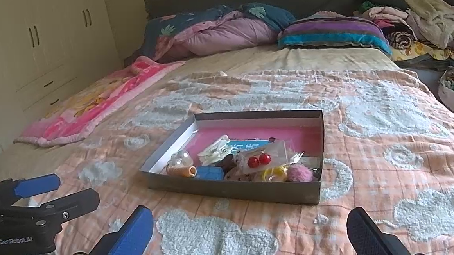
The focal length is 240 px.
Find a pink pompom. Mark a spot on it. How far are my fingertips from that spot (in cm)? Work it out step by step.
Where the fingertips would meet: at (252, 208), depth ≈ 12.9 cm
Pink pompom: at (298, 173), depth ≈ 31.1 cm
Forward = object depth − fingertip depth = 31.1 − 12.9 = 18.2 cm
Right of the fingertips ≈ 6.3 cm
Down from the fingertips ≈ 0.3 cm
Total distance = √(forward² + right² + down²) = √(18.2² + 6.3² + 0.3²) = 19.3 cm
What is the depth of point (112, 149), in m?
0.551
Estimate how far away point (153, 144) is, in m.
0.536
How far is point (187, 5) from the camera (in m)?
2.050
